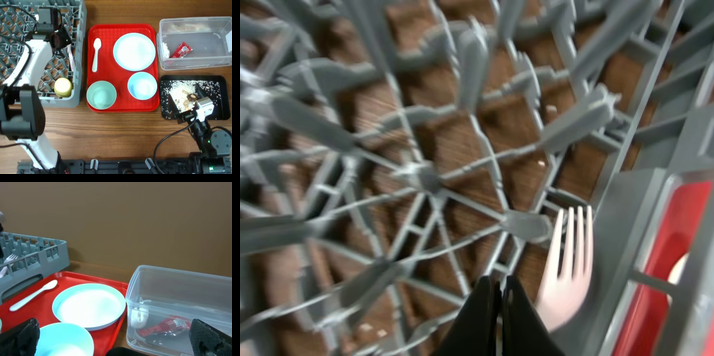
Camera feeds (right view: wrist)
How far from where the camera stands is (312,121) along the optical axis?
13.2 centimetres

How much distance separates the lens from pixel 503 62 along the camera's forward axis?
198mm

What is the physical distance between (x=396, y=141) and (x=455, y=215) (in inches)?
2.16

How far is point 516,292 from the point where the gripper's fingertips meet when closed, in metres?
0.017

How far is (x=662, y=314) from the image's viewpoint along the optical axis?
198 mm

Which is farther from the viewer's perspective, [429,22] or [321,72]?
[429,22]

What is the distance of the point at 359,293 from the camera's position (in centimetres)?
11.9

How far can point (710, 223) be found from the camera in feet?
0.358

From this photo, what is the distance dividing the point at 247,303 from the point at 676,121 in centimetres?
24.0

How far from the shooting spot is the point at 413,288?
18.6cm

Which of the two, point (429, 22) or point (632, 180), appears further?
point (429, 22)

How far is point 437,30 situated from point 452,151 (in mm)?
67

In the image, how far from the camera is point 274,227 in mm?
152

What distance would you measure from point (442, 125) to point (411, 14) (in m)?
0.071

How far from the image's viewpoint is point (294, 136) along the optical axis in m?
0.187

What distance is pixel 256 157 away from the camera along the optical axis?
0.531 ft

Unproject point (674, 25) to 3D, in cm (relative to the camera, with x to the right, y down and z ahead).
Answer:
(12.7, -9.8, 19.4)

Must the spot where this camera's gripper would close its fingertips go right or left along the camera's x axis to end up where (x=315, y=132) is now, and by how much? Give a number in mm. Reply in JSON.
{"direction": "left", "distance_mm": 74}

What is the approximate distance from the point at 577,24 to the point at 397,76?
121 millimetres

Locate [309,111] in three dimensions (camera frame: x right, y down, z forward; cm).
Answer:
(-6.4, -2.6, 12.8)

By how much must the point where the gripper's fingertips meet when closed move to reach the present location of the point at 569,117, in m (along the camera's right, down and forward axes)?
(0.034, -0.060, 0.044)

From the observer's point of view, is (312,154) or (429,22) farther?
(429,22)

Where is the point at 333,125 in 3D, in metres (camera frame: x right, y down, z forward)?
(-0.065, -0.024, 0.152)

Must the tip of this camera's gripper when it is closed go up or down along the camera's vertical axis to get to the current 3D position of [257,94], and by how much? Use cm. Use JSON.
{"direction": "up", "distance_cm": 6.0}

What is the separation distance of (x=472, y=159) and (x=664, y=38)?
0.147 metres
